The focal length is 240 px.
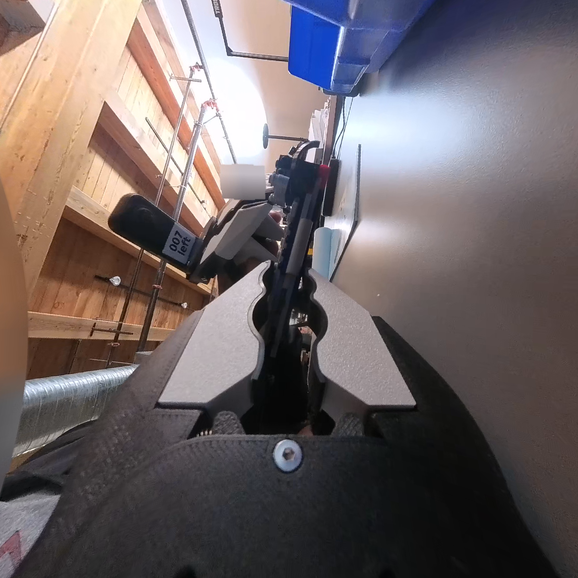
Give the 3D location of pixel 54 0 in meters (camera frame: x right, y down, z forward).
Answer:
(-1.919, -2.359, 1.980)

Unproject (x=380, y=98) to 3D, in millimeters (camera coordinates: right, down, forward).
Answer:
(93, -192, 245)

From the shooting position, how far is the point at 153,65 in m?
3.271

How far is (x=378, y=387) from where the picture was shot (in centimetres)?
6.9

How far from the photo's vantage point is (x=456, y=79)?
0.107m

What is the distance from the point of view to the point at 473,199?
8.7cm

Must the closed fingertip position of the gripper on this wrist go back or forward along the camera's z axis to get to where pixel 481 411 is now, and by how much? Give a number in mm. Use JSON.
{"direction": "back", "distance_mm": 82}

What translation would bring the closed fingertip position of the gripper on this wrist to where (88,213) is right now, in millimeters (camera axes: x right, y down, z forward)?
(-2061, -762, 2343)

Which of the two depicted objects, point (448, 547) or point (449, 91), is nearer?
point (448, 547)

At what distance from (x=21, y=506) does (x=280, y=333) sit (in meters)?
0.302

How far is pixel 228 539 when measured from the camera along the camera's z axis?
0.040 meters

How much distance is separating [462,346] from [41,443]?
2.641 metres

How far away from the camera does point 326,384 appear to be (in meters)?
0.070

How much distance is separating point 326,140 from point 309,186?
1.327 metres

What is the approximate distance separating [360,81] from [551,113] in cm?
42.1

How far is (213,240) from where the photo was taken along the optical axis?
0.221 m

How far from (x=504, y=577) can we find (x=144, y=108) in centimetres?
482.3

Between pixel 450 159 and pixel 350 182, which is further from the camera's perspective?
pixel 350 182

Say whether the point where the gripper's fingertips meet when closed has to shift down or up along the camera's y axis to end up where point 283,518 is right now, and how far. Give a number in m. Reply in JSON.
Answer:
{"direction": "down", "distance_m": 0.055}

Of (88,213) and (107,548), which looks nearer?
(107,548)

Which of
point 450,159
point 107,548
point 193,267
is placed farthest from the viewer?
point 193,267

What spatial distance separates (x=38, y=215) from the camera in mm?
1704

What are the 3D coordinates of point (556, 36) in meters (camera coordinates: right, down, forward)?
(0.069, -0.065, 0.062)

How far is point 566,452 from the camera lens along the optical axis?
49 mm

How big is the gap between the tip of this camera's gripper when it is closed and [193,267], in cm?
14.3

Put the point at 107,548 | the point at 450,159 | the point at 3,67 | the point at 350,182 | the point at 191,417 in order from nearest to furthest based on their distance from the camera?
the point at 107,548 < the point at 191,417 < the point at 450,159 < the point at 350,182 < the point at 3,67

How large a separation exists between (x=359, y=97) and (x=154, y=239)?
37.8 centimetres
